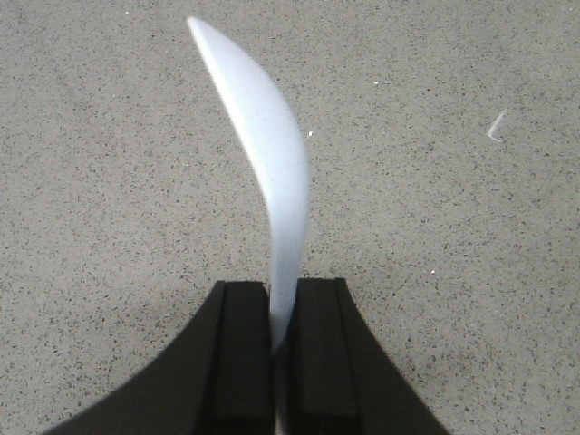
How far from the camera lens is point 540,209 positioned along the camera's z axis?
1.219ft

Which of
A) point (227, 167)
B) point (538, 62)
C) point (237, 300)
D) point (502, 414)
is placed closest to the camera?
point (237, 300)

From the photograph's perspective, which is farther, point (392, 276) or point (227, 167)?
point (227, 167)

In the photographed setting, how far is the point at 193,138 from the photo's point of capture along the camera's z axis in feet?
1.352

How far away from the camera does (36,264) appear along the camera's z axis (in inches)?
14.23

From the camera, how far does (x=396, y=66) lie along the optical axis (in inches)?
17.50

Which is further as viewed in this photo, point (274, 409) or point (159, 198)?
point (159, 198)

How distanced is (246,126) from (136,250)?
292 mm

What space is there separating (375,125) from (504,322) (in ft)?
0.635

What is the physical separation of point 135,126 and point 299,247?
360 mm

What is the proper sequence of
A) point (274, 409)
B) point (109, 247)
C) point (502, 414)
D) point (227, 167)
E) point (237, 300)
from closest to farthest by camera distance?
point (274, 409), point (237, 300), point (502, 414), point (109, 247), point (227, 167)

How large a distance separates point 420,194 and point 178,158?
21.3 centimetres

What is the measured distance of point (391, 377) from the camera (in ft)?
0.259

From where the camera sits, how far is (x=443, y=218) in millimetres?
370

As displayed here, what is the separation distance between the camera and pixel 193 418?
0.209 ft

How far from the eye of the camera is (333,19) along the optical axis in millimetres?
476

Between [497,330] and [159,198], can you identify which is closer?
[497,330]

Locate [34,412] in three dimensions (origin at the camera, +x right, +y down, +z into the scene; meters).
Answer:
(-0.171, 0.149, 0.313)

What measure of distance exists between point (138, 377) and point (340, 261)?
11.45 inches

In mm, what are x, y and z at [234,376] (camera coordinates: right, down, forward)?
(-9, 32, 81)

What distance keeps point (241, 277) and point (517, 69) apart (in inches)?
13.02

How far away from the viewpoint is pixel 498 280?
1.136ft

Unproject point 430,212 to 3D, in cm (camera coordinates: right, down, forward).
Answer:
(12.4, 1.2, 37.3)
